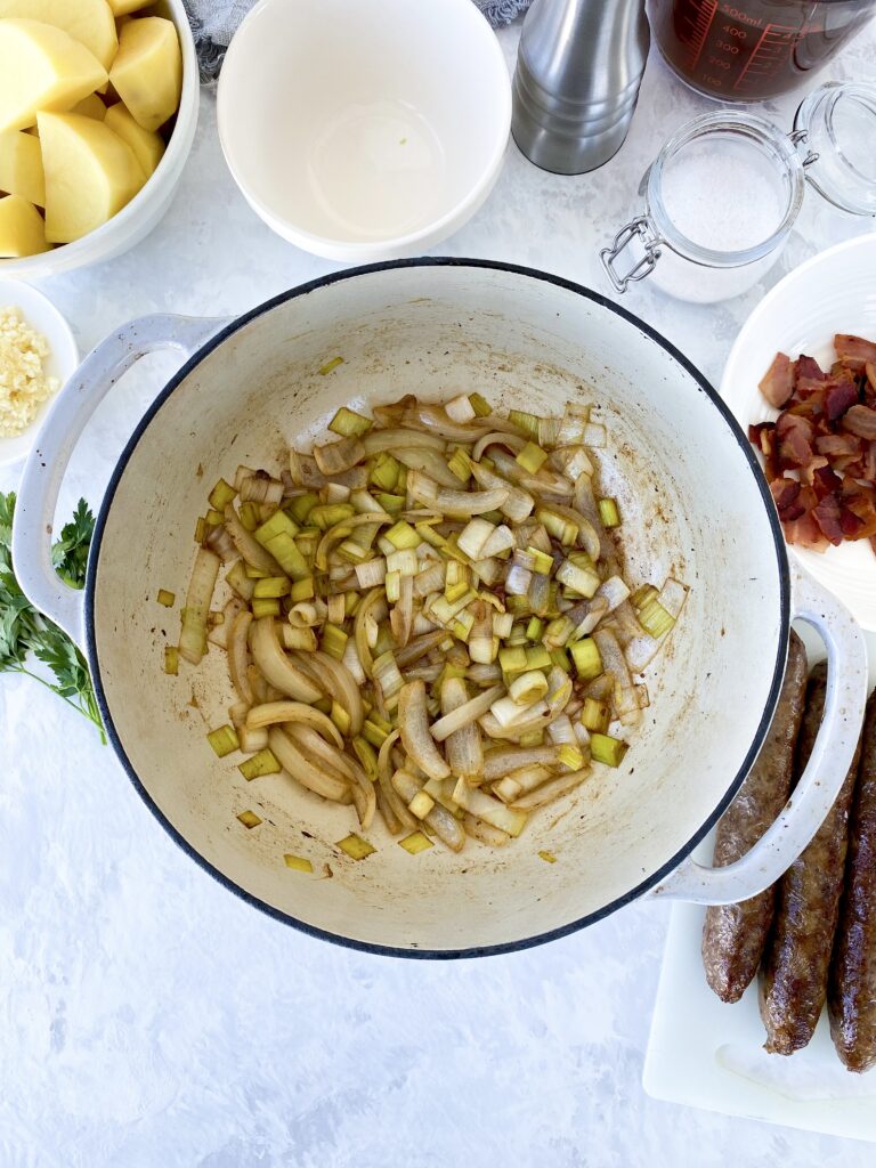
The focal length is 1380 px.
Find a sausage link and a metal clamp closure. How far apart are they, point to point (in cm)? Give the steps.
Sausage link: at (806, 907), depth ≈ 55.3 cm
Metal clamp closure: at (623, 244), depth ≈ 55.7 cm
Offset in the image plane ≈ 27.6 cm
Depth offset = 55.7 - 55.3 = 0.4 cm
Straight-line distance = √(offset in the image plane² + depth offset²) = √(27.6² + 0.4²) = 27.6 cm
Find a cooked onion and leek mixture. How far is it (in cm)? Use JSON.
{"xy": [426, 618], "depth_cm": 55.1}
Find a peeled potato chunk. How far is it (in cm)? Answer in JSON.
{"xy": [84, 175], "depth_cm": 52.7}
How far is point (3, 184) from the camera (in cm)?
53.4
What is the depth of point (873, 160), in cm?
58.2
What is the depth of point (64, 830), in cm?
57.9
